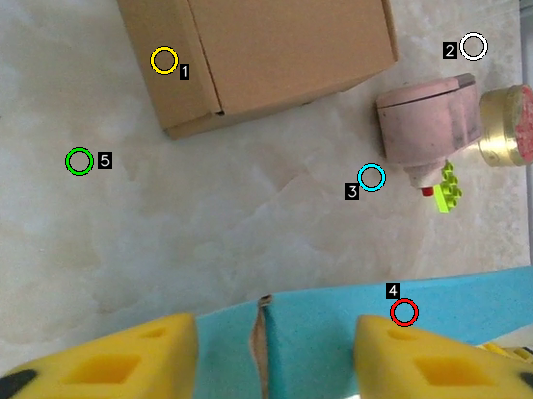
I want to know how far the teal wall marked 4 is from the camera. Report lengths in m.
0.112 m

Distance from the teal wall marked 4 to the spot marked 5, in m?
0.148 m

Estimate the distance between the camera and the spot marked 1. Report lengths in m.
0.168 m

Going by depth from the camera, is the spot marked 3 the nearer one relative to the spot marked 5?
nope

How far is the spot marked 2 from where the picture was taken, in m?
0.444 m

